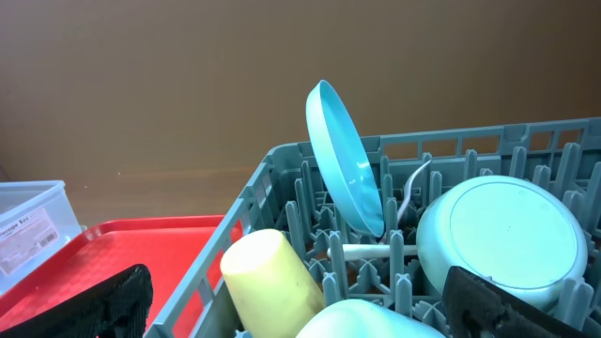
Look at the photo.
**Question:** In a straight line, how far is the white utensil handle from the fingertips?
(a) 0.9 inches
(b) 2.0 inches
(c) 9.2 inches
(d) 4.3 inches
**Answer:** (c)

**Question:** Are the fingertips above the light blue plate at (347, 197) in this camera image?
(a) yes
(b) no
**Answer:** (b)

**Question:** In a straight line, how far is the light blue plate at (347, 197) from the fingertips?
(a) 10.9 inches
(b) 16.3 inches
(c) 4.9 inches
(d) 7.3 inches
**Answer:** (d)

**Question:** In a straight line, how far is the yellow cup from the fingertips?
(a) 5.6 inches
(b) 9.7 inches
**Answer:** (a)

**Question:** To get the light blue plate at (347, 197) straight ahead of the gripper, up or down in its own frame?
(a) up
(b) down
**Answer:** (b)

